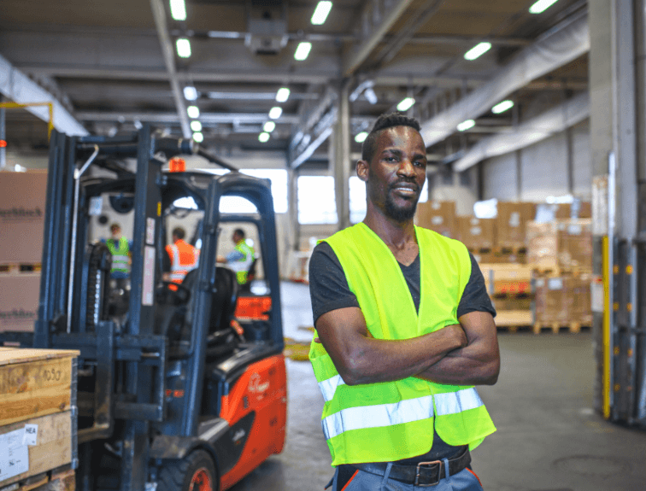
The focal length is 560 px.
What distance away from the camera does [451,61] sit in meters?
12.9

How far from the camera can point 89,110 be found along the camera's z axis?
1931cm

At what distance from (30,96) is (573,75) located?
13275 mm

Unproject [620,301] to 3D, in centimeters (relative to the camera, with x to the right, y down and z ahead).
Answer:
(295, 55, 550)

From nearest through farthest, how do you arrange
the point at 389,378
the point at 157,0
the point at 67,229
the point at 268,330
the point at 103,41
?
1. the point at 389,378
2. the point at 67,229
3. the point at 268,330
4. the point at 157,0
5. the point at 103,41

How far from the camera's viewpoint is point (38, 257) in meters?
4.51

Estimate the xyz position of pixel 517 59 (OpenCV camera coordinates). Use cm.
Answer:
(425, -408, 1215)

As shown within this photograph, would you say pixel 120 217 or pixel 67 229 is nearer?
pixel 67 229

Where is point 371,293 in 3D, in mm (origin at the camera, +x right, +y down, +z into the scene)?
(138, 137, 1588)

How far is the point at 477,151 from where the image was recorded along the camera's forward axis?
66.7 ft

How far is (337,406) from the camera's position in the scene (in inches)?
61.4

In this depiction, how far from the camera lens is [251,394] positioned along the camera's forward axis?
373 cm

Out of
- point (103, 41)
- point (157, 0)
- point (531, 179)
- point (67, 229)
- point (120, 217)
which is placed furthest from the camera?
point (120, 217)

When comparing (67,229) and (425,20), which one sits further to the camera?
(425,20)

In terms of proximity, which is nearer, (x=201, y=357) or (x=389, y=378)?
(x=389, y=378)

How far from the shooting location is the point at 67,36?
40.1ft

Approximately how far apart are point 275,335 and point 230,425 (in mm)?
978

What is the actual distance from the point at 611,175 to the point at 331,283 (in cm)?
489

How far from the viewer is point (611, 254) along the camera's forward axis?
547cm

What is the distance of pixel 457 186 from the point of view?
25.7 meters

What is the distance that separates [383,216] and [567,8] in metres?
12.0

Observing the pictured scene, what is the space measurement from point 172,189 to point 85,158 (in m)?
0.51

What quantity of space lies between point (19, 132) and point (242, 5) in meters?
15.2
